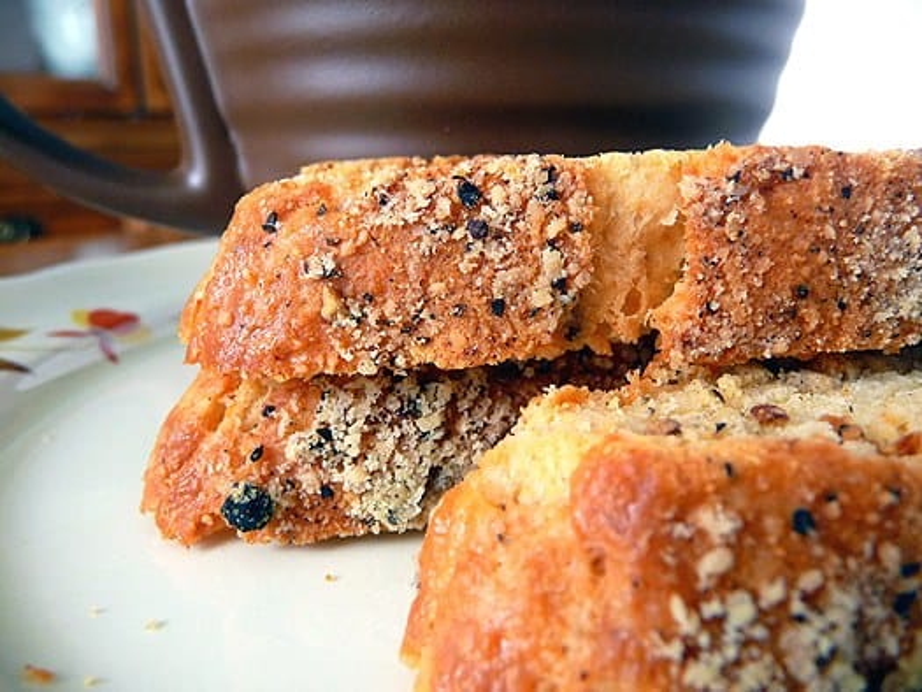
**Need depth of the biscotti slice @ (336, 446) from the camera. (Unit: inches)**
About 6.6 in

